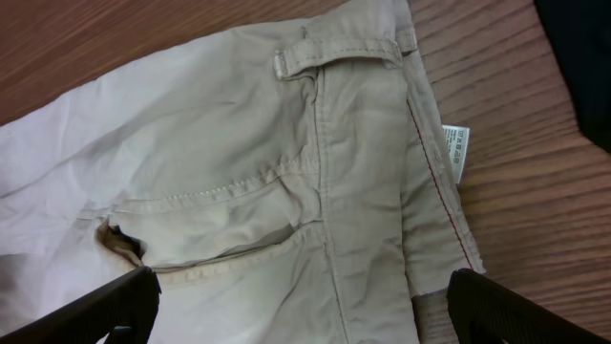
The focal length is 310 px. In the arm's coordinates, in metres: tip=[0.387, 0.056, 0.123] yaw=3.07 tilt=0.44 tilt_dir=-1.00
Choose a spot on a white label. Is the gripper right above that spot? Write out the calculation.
White label: pixel (454, 148)
Going straight down, the gripper lands at: (354, 205)
Gap right in the picture ≈ 0.064 m
Gap up in the picture ≈ 0.042 m
Picture right, in the arm's axes = (cos(yaw), sin(yaw)) = (cos(3.07), sin(3.07)) = (-0.997, 0.072)
Picture up, in the arm's axes = (-sin(yaw), cos(yaw)) = (-0.072, -0.997)
Move = gap right * picture right + gap up * picture up = 0.064 * (-0.997, 0.072) + 0.042 * (-0.072, -0.997) = (-0.067, -0.037) m
Target = tip + move = (0.387, 0.056) + (-0.067, -0.037) = (0.320, 0.019) m
Length of the move = sqrt((-0.067)^2 + (-0.037)^2) = 0.077 m
Lined up (within 0.02 m)? 0.077 >= 0.02, so no
